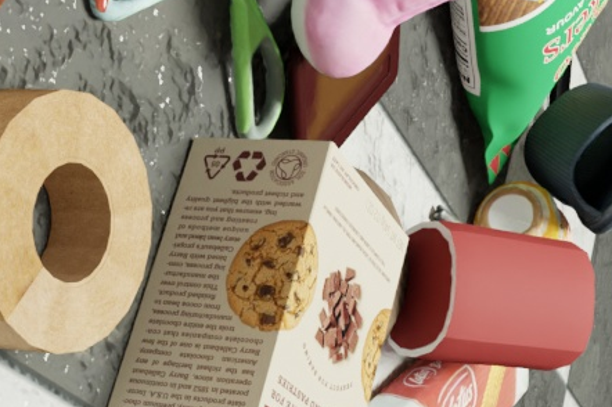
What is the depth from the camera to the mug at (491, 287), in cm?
76.7
